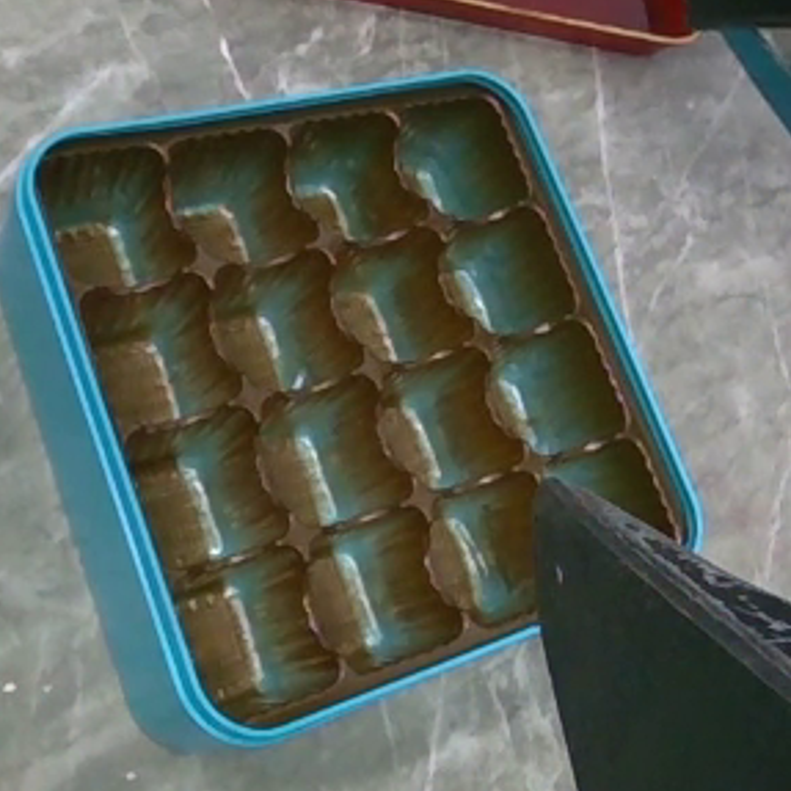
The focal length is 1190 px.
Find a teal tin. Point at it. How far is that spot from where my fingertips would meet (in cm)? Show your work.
Where the fingertips would meet: at (187, 506), depth: about 14.9 cm
Teal tin: at (67, 362), depth: about 33.5 cm
Ahead = object depth - fingertip depth = 33.5 - 14.9 = 18.6 cm
Right of the fingertips: about -4.1 cm
Down from the fingertips: about -1.9 cm
Distance = sqrt(ahead^2 + right^2 + down^2) = sqrt(18.6^2 + (-4.1)^2 + (-1.9)^2) = 19.1 cm
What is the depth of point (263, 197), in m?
0.399
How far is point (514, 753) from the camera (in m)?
0.396
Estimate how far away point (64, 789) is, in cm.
34.5
